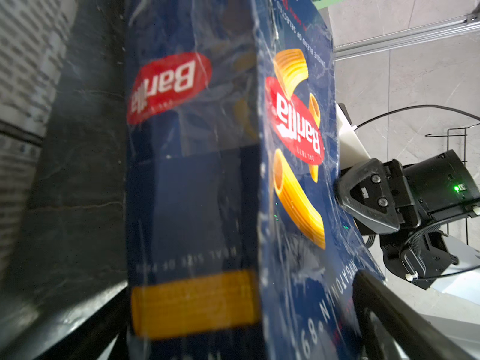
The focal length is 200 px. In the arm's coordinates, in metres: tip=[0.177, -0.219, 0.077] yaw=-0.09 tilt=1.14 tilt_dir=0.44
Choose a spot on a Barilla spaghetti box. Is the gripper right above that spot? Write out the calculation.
Barilla spaghetti box: pixel (259, 55)
Spot straight below the gripper: (163, 259)
Error right in the image ≈ -0.029 m (measured in the arm's xy plane; from this camera angle, the point appears right of the landing spot)
Error up in the image ≈ 0.084 m
Image right, in the arm's axes = (cos(yaw), sin(yaw)) = (cos(-0.09), sin(-0.09)) = (0.996, -0.090)
Image up, in the arm's axes = (-sin(yaw), cos(yaw)) = (0.090, 0.996)
Move = error right × image right + error up × image up = -0.029 × (0.996, -0.090) + 0.084 × (0.090, 0.996) = (-0.021, 0.086) m
Goal = tip + move = (0.177, -0.219) + (-0.021, 0.086) = (0.156, -0.133) m
Distance to move = √((-0.021)² + 0.086²) = 0.089 m
Lined up (within 0.02 m)? 0.089 ≥ 0.02, so no
